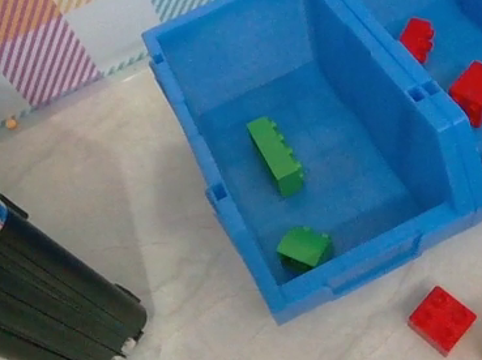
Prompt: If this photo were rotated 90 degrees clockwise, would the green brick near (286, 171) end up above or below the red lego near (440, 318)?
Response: above

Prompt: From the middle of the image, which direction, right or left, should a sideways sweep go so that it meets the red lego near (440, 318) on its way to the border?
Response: right

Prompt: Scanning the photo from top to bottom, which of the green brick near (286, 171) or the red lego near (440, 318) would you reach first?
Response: the green brick

